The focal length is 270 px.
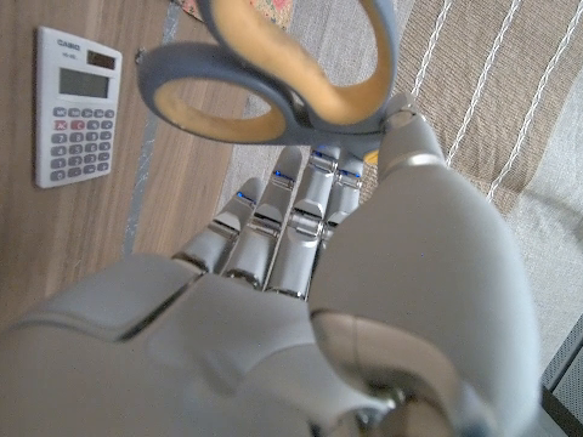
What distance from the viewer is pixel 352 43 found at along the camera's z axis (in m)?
0.480

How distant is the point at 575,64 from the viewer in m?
0.430

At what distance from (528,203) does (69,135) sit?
2.250 feet

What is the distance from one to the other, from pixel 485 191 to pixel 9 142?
0.635m

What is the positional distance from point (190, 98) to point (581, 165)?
2.247ft

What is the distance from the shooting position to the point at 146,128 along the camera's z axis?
0.281 m

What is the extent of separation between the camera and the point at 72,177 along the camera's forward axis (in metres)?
0.211

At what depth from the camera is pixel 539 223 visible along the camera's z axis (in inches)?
19.45

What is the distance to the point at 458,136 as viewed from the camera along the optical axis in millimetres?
480

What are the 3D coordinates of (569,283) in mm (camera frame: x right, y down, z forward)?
(603, 131, 511)

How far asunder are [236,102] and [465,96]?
0.412 meters

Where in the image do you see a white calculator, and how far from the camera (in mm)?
(77, 121), 200 mm

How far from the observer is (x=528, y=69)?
0.443 m

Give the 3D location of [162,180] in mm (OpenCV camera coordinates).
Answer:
(-149, -41, 341)

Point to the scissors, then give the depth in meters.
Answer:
(283,73), 0.087 meters

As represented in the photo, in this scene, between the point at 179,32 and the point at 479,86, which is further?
the point at 479,86

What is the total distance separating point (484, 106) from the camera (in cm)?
46.4

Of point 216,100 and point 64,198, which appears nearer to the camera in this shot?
point 64,198

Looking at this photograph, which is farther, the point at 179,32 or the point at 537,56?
the point at 537,56
